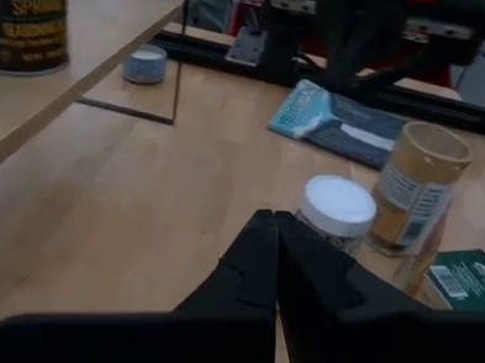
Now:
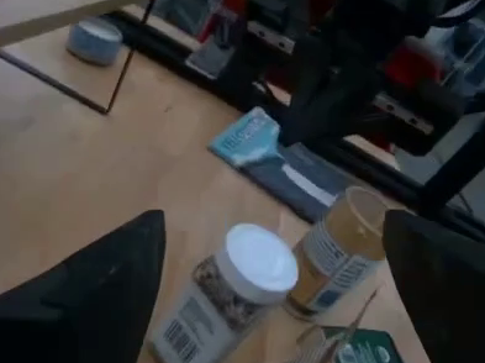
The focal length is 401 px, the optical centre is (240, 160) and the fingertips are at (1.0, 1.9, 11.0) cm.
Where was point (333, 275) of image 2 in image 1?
[412, 208]
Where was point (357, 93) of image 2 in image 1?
[382, 25]
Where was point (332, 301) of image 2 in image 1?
[419, 232]
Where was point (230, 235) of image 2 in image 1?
[307, 190]
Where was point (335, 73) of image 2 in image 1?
[361, 16]
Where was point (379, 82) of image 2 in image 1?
[402, 8]
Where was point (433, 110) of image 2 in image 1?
[464, 14]
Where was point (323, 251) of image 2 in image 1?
[397, 188]
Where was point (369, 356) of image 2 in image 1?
[466, 272]
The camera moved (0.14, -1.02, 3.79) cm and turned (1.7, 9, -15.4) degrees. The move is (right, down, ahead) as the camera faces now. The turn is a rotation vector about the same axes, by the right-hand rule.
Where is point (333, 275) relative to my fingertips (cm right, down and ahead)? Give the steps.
Same point in image 1: (412, 208)
Lens distortion: small
Without the rotation = (412, 208) rotated by (-1.7, -9, 15.4) degrees = (324, 251)
Shift in y = 251 - 275 = -24 px
Pixels from centre = 251 - 160 = 91 px
Depth = (focal length · move down - pixels from centre · move ahead) / shift = (401 · (-1.02) - 91 · 3.79) / (-24) = (-409.02 - 344.89) / (-24) = -753.91 / (-24) = 31.4 cm
Right of the camera ≈ 7.4 cm
Down from the camera ≈ 9.1 cm
From the fingertips = (right, down, depth) - fingertips = (7.4, 9.1, 31.4) - (1.0, 1.9, 11.0) = (6.4, 7.2, 20.4) cm
Would closing now pinch that exact spot? no
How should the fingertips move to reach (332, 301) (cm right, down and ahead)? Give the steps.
Same point in image 1: (419, 232)
Lens distortion: small
Without the rotation = (419, 232) rotated by (-1.7, -9, 15.4) degrees = (324, 275)
Shift in y = 275 - 301 = -26 px
Pixels from centre = 275 - 160 = 115 px
Depth = (focal length · move down - pixels from centre · move ahead) / shift = (401 · (-1.02) - 115 · 3.79) / (-26) = (-409.02 - 435.85) / (-26) = -844.87 / (-26) = 32.5 cm
Right of the camera = (x - centre x) · depth / focal length = (332 - 240) · 32.5 / 401 = 7.5 cm
Down from the camera = (y - centre y) · depth / focal length = (301 - 160) · 32.5 / 401 = 11.4 cm
From the fingertips = (right, down, depth) - fingertips = (7.5, 11.4, 32.5) - (1.0, 1.9, 11.0) = (6.5, 9.5, 21.5) cm
Would closing now pinch that exact spot? no
